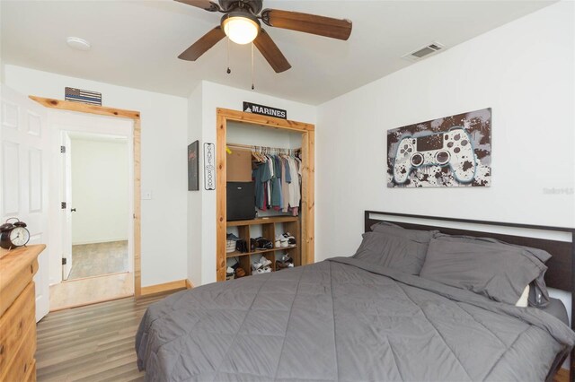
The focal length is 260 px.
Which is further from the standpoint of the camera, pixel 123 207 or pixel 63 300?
pixel 123 207

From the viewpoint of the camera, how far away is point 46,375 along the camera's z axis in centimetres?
178

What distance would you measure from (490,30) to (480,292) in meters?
1.89

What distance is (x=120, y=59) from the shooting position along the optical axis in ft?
7.79

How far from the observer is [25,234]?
1799 mm

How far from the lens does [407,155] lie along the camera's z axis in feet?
8.20

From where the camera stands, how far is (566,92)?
163cm

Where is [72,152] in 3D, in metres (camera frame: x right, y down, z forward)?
(-4.65, -0.82, 5.62)

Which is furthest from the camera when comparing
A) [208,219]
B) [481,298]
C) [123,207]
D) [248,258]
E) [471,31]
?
[123,207]

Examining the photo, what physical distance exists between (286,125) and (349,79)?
3.23 ft

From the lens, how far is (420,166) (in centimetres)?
240

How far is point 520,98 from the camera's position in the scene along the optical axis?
5.95ft

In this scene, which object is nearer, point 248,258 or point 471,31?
point 471,31

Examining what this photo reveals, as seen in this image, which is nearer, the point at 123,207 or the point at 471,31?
the point at 471,31

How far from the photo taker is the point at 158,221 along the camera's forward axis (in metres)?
3.26

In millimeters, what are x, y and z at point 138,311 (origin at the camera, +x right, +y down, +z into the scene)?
(-1566, 1273, 2738)

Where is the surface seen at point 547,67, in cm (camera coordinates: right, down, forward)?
(170, -81, 170)

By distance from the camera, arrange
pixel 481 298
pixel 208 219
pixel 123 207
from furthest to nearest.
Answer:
pixel 123 207, pixel 208 219, pixel 481 298

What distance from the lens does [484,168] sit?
77.9 inches

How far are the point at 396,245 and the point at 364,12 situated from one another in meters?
1.80

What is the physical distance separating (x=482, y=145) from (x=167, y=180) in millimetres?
3308

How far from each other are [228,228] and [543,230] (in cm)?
325

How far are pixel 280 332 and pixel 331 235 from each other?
2286 millimetres
